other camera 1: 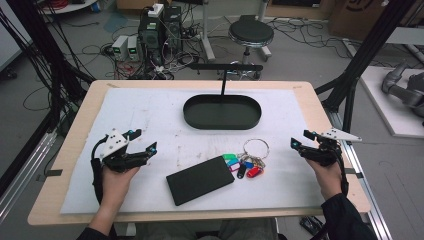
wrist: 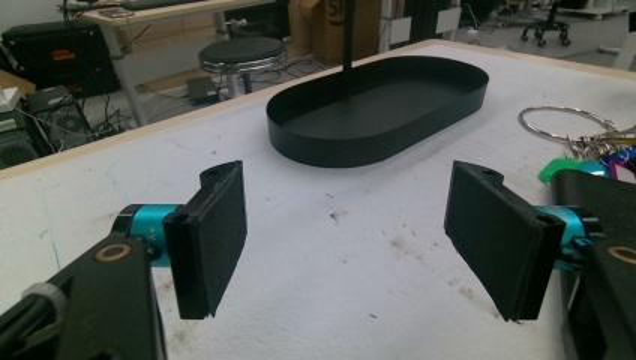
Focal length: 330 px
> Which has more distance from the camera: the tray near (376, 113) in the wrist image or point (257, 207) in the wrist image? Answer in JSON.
{"value": "tray near (376, 113) in the wrist image"}
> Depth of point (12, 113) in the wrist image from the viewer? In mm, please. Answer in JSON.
{"value_mm": 1204}
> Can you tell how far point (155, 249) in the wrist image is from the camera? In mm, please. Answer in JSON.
{"value_mm": 79}
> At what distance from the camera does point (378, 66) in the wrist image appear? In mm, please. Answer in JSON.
{"value_mm": 466}
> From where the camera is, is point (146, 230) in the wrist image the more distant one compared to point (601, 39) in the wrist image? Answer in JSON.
{"value": false}
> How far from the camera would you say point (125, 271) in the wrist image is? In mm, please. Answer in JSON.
{"value_mm": 61}
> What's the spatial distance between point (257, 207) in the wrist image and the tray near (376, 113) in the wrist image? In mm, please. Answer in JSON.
{"value_mm": 204}
